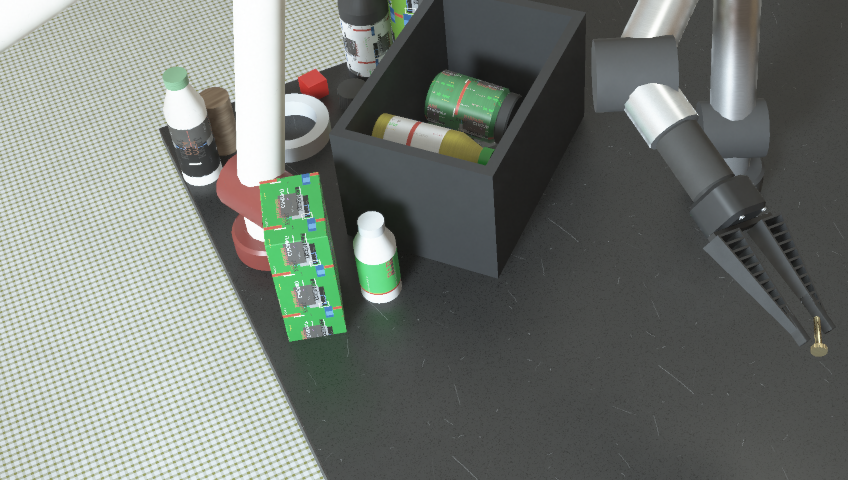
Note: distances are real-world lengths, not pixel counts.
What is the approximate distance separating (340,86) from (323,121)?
7.0 cm

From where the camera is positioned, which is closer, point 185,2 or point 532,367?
point 532,367

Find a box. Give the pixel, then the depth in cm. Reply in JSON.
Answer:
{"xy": [302, 256], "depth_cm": 135.8}

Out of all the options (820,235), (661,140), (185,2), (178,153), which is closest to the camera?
(661,140)

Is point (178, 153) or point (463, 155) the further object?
point (178, 153)

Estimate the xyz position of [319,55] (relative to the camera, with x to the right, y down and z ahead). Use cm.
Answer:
(-23.4, -41.4, 285.5)

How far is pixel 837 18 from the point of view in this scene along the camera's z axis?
1.768 m

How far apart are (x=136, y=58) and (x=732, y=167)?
1.752 metres

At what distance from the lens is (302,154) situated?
5.429 feet

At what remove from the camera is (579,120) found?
1.659 metres

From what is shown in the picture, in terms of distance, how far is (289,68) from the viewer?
2833 mm

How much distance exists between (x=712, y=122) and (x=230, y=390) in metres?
1.105

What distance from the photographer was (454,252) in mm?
1499

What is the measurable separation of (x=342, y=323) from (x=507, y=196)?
0.778 feet

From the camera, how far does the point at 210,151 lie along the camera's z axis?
1.615 meters

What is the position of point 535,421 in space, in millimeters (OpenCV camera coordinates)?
(119, 194, 1361)

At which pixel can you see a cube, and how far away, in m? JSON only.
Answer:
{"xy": [313, 84], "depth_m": 1.717}

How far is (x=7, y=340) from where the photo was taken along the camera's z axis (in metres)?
2.368

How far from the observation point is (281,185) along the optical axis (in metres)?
1.398
